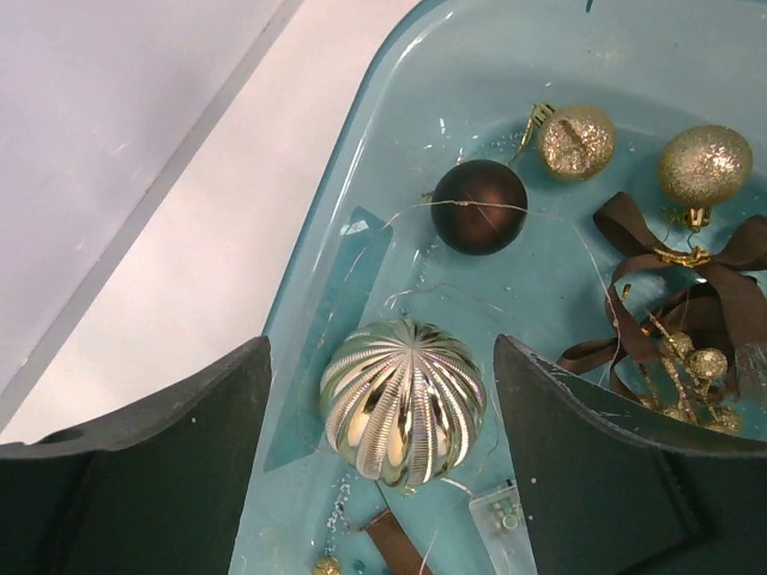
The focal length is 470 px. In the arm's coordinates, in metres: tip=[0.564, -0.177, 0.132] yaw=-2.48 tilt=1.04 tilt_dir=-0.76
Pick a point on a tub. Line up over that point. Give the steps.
Tub: at (348, 144)
Spot straight below the gripper: (410, 343)
Error right in the image ~ -0.021 m
Error up in the image ~ 0.082 m
Image right, in the arm's axes = (cos(yaw), sin(yaw)) = (cos(-2.48), sin(-2.48)) = (-0.789, -0.614)
Image up, in the arm's axes = (-sin(yaw), cos(yaw)) = (0.614, -0.789)
Move = error right * image right + error up * image up = -0.021 * (-0.789, -0.614) + 0.082 * (0.614, -0.789) = (0.067, -0.052) m
Target = tip + move = (0.564, -0.177) + (0.067, -0.052) = (0.631, -0.229) m
Length of the move = sqrt(0.067**2 + (-0.052)**2) = 0.085 m
Lined up before the move (within 0.02 m)? 0.085 >= 0.02, so no
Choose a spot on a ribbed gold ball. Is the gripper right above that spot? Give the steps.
Ribbed gold ball: at (403, 401)
Spot straight below the gripper: (410, 343)
Error right in the image ~ -0.001 m
Error up in the image ~ -0.023 m
Image right, in the arm's axes = (cos(yaw), sin(yaw)) = (cos(-2.48), sin(-2.48)) = (-0.789, -0.614)
Image up, in the arm's axes = (-sin(yaw), cos(yaw)) = (0.614, -0.789)
Move = error right * image right + error up * image up = -0.001 * (-0.789, -0.614) + (-0.023) * (0.614, -0.789) = (-0.013, 0.019) m
Target = tip + move = (0.564, -0.177) + (-0.013, 0.019) = (0.551, -0.158) m
Length of the move = sqrt((-0.013)**2 + 0.019**2) = 0.023 m
Lined up (within 0.02 m)? 0.023 >= 0.02, so no
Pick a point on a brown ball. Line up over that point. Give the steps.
Brown ball: at (478, 206)
Spot straight below the gripper: (410, 343)
Error right in the image ~ 0.030 m
Error up in the image ~ 0.063 m
Image right, in the arm's axes = (cos(yaw), sin(yaw)) = (cos(-2.48), sin(-2.48)) = (-0.789, -0.614)
Image up, in the arm's axes = (-sin(yaw), cos(yaw)) = (0.614, -0.789)
Move = error right * image right + error up * image up = 0.030 * (-0.789, -0.614) + 0.063 * (0.614, -0.789) = (0.015, -0.068) m
Target = tip + move = (0.564, -0.177) + (0.015, -0.068) = (0.579, -0.245) m
Length of the move = sqrt(0.015**2 + (-0.068)**2) = 0.070 m
Lined up before the move (within 0.02 m)? 0.070 >= 0.02, so no
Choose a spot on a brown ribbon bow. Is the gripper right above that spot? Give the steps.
Brown ribbon bow: at (695, 300)
Spot straight below the gripper: (410, 343)
Error right in the image ~ 0.125 m
Error up in the image ~ 0.019 m
Image right, in the arm's axes = (cos(yaw), sin(yaw)) = (cos(-2.48), sin(-2.48)) = (-0.789, -0.614)
Image up, in the arm's axes = (-sin(yaw), cos(yaw)) = (0.614, -0.789)
Move = error right * image right + error up * image up = 0.125 * (-0.789, -0.614) + 0.019 * (0.614, -0.789) = (-0.087, -0.092) m
Target = tip + move = (0.564, -0.177) + (-0.087, -0.092) = (0.477, -0.269) m
Length of the move = sqrt((-0.087)**2 + (-0.092)**2) = 0.127 m
Lined up (within 0.02 m)? 0.127 >= 0.02, so no
